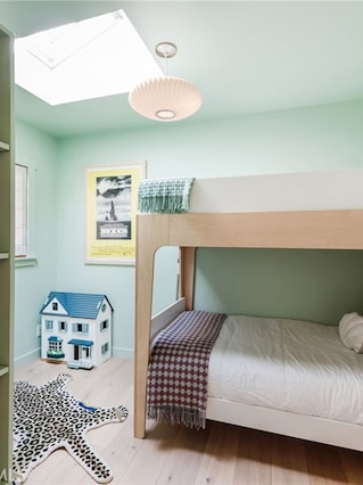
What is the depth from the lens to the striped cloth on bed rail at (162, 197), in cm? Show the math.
Opposite edges: (137, 196), (190, 195)
Actual size across the line of sight ≈ 32.3 cm
Apparent size = √((190 - 137)² + (196 - 195)²) = 53 px
Focal length ≈ 280 px
Distance = focal length × actual size / apparent size = 280 × 32.3 / 53 = 170.6 cm
